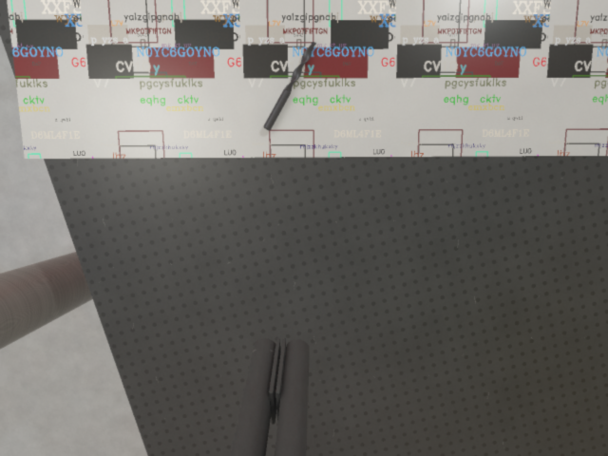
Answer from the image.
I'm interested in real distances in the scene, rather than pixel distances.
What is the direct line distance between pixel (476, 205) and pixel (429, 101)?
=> Measured in 3D, the distance from pixel (476, 205) to pixel (429, 101) is 11.7 centimetres.
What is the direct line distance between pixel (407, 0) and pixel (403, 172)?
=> Measured in 3D, the distance from pixel (407, 0) to pixel (403, 172) is 16.3 centimetres.
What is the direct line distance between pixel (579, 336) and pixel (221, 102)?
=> Measured in 3D, the distance from pixel (579, 336) to pixel (221, 102) is 45.6 centimetres.
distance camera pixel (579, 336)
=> From where the picture was taken, pixel (579, 336) is about 35.6 centimetres away.
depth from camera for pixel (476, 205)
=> Looking through the camera, pixel (476, 205) is about 33.6 centimetres away.
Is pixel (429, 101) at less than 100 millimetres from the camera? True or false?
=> false
